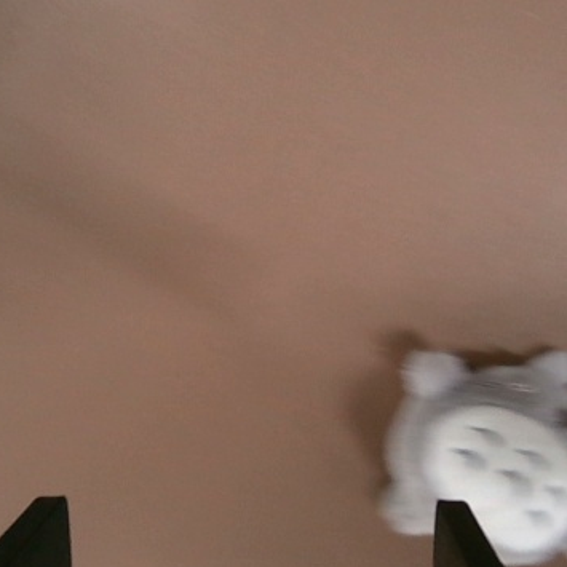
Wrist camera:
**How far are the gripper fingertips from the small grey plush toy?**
~0.142 m

